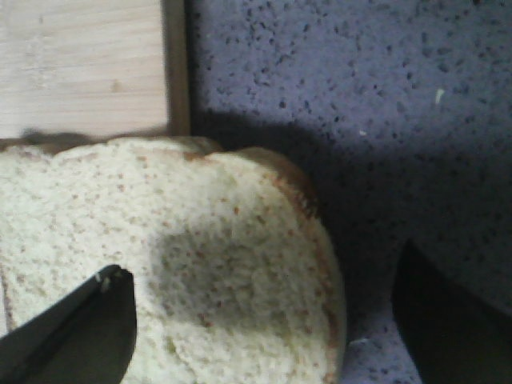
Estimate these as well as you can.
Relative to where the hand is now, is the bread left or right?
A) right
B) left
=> B) left
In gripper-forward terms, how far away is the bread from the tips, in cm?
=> 1.6 cm.
